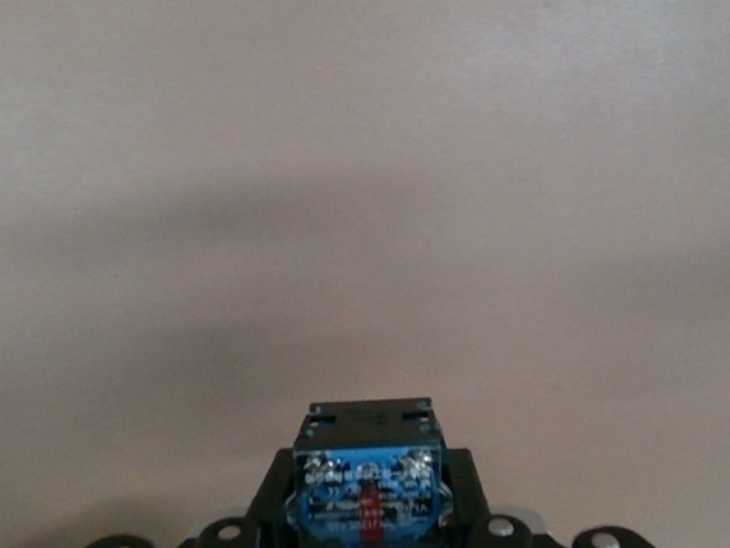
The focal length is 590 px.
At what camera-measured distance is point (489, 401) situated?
0.349 metres

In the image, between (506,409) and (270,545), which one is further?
(506,409)

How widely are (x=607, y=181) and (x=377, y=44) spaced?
0.144 meters

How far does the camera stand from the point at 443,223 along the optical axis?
0.324 meters

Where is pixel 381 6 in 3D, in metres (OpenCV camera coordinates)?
(0.009, -0.136, 0.297)

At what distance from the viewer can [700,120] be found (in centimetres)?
30.1

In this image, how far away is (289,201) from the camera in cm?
32.5

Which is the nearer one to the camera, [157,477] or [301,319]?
[301,319]

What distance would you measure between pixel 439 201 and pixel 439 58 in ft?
0.245

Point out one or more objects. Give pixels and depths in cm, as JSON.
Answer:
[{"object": "button", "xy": [366, 506], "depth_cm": 13.0}]

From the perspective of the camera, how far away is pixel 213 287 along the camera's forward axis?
339 mm

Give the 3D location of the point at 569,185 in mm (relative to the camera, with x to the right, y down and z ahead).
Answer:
(113, -48, 315)

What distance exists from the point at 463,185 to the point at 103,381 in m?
0.238

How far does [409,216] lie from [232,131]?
0.342 feet

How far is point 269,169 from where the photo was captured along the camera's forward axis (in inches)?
12.64

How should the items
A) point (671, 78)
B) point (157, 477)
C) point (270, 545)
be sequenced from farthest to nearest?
point (157, 477) → point (671, 78) → point (270, 545)

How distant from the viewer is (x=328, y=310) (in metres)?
0.340

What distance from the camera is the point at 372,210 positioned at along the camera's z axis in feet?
1.063
